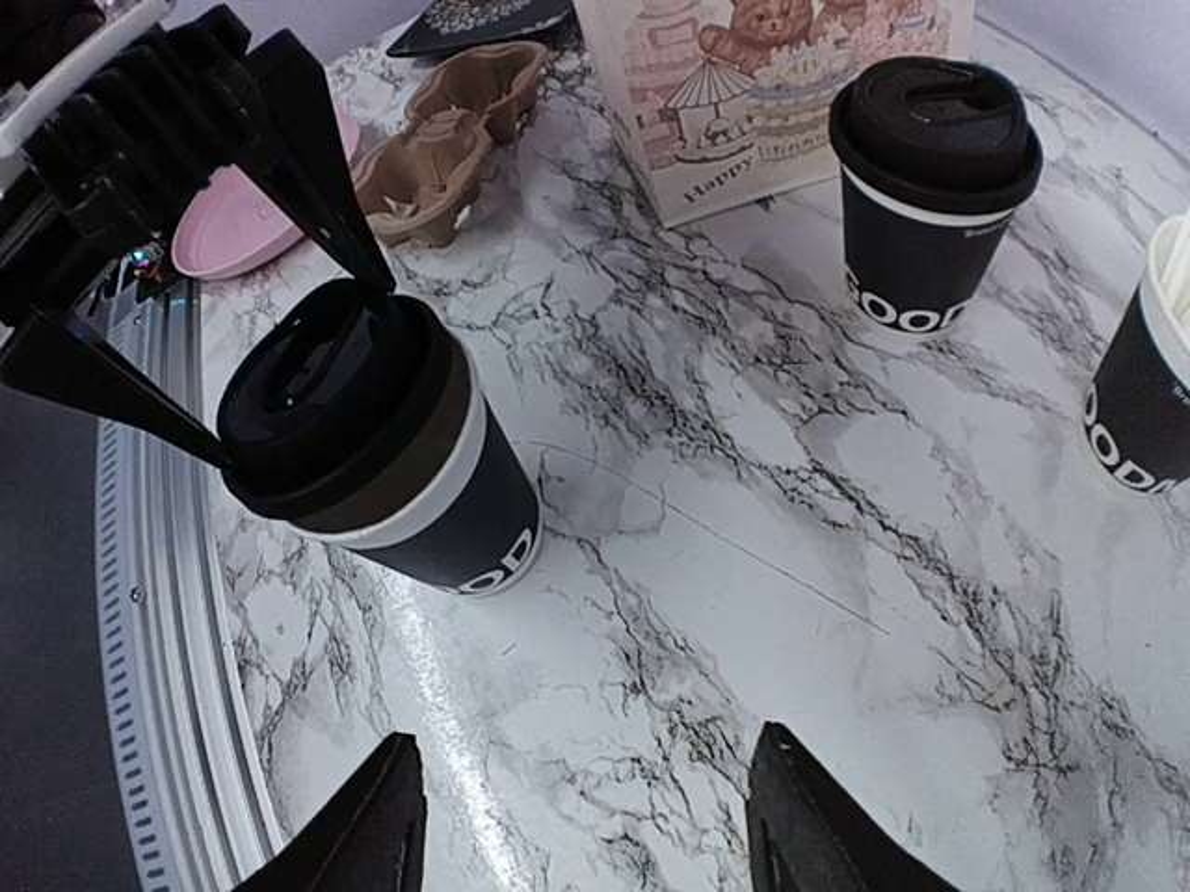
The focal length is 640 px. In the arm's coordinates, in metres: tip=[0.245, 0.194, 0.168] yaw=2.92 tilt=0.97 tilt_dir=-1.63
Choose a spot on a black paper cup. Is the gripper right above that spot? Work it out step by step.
Black paper cup: pixel (1138, 398)
Going straight down, the gripper lands at: (676, 761)
Gap right in the image ≈ 0.200 m
Gap up in the image ≈ 0.099 m
Image right, in the arm's axes = (cos(yaw), sin(yaw)) = (cos(2.92), sin(2.92)) = (-0.976, 0.220)
Image up, in the arm's axes = (-sin(yaw), cos(yaw)) = (-0.220, -0.976)
Move = gap right × image right + gap up × image up = 0.200 × (-0.976, 0.220) + 0.099 × (-0.220, -0.976) = (-0.217, -0.053) m
Goal = tip + move = (0.245, 0.194) + (-0.217, -0.053) = (0.028, 0.141) m
Distance to move = √((-0.217)² + (-0.053)²) = 0.223 m
Lined up (within 0.02 m)? 0.223 ≥ 0.02, so no
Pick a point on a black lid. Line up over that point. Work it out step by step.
Black lid: pixel (932, 131)
Going straight down, the gripper lands at: (676, 761)
Gap right in the image ≈ 0.125 m
Gap up in the image ≈ 0.190 m
Image right, in the arm's axes = (cos(yaw), sin(yaw)) = (cos(2.92), sin(2.92)) = (-0.976, 0.220)
Image up, in the arm's axes = (-sin(yaw), cos(yaw)) = (-0.220, -0.976)
Move = gap right × image right + gap up × image up = 0.125 × (-0.976, 0.220) + 0.190 × (-0.220, -0.976) = (-0.164, -0.158) m
Goal = tip + move = (0.245, 0.194) + (-0.164, -0.158) = (0.081, 0.036) m
Distance to move = √((-0.164)² + (-0.158)²) = 0.228 m
Lined up before the move (within 0.02 m)? 0.228 ≥ 0.02, so no
